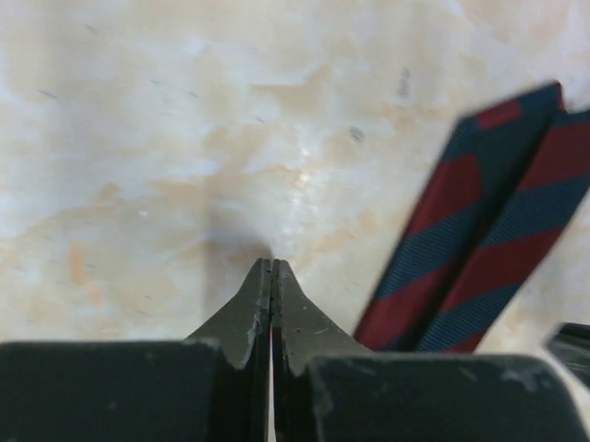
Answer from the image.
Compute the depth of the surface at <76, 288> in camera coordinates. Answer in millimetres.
131 millimetres

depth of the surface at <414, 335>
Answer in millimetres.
184 millimetres

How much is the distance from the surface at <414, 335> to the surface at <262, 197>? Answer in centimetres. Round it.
9 centimetres

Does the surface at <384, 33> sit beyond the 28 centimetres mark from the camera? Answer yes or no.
no

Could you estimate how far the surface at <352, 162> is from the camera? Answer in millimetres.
155 millimetres

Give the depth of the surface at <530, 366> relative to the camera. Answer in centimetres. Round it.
3 centimetres

